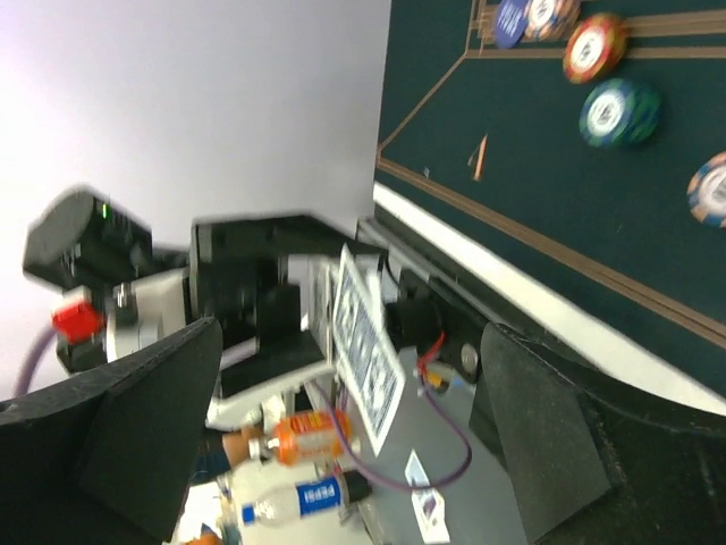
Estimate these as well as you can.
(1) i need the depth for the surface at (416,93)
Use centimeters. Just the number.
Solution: 58.4
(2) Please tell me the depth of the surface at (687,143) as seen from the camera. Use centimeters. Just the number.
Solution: 27.5
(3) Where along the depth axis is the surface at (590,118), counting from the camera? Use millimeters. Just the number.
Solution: 308
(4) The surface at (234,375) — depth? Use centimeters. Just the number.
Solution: 29.2
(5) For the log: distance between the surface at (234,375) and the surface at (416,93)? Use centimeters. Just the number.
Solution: 44.8
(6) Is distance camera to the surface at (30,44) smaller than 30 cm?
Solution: no
